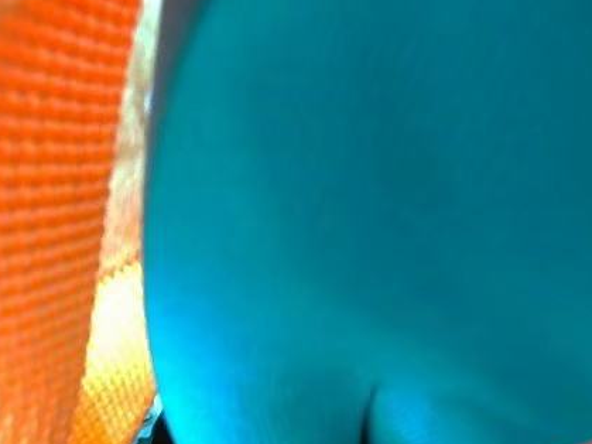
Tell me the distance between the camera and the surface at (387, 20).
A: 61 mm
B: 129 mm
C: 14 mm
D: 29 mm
A
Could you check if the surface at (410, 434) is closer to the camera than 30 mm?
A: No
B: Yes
A
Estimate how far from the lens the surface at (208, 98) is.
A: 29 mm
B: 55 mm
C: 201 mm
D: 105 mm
B
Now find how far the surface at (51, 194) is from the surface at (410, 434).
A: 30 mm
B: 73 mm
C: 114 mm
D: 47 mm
D
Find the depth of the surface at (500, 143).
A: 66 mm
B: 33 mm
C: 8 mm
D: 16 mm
A
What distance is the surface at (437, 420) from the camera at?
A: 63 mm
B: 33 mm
A
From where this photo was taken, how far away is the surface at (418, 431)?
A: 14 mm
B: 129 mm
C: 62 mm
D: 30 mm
C
